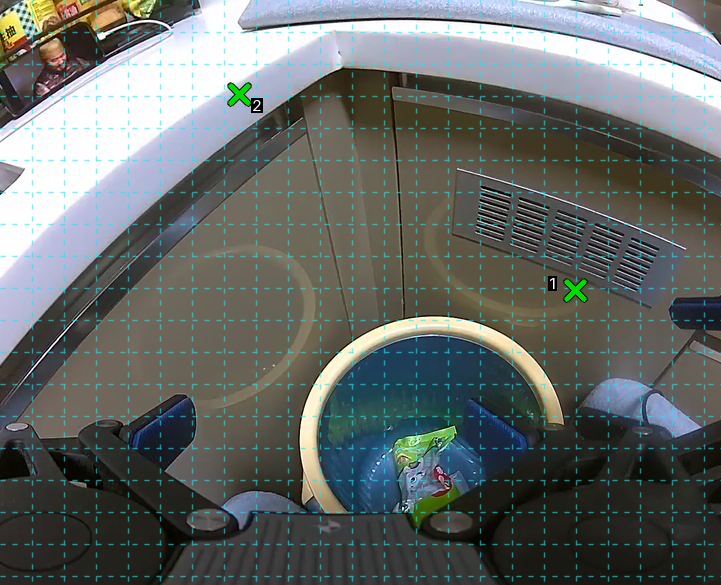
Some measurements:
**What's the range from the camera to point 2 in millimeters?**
238 millimeters

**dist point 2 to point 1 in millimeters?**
356 millimeters

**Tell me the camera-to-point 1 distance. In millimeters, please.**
386 millimeters

